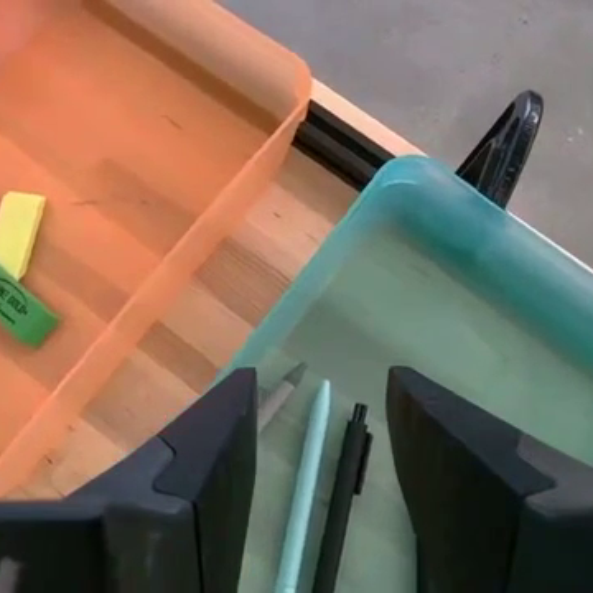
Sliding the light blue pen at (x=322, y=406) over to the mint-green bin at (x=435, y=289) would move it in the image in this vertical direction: up.
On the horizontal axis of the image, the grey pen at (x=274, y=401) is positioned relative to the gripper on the left.
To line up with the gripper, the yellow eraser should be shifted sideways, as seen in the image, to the right.
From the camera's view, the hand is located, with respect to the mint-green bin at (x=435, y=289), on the left.
